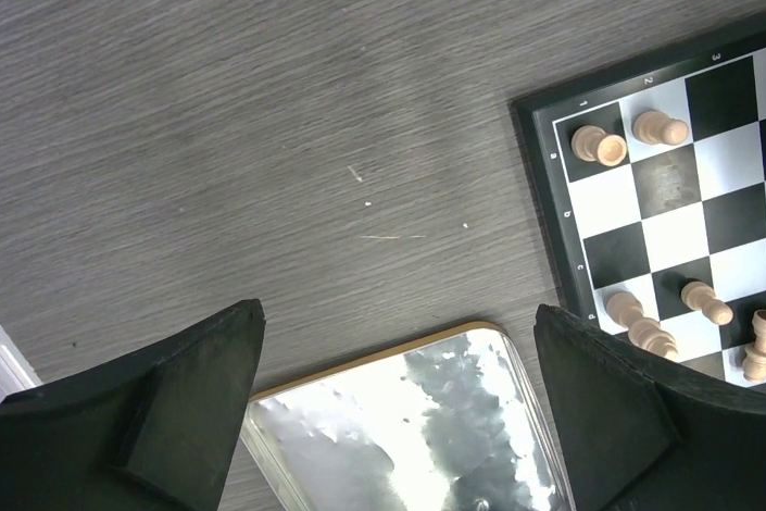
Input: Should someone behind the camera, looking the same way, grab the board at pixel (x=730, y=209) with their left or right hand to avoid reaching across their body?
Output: Right.
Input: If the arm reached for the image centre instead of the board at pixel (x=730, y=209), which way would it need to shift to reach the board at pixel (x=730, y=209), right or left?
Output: Right.
